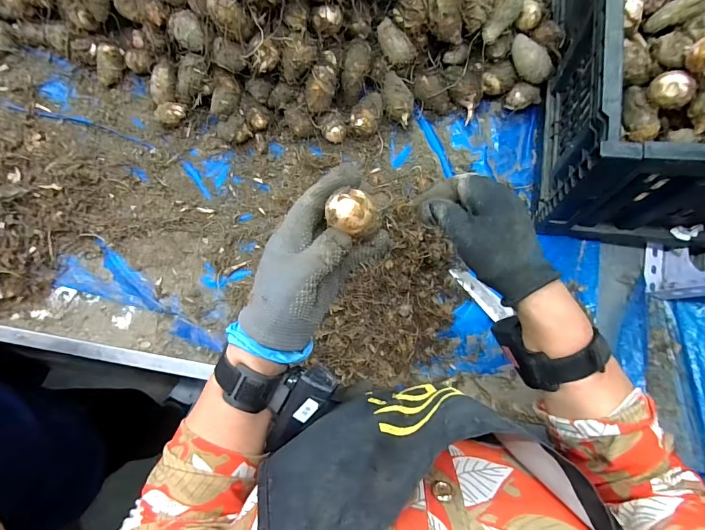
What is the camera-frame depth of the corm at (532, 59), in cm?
51.5
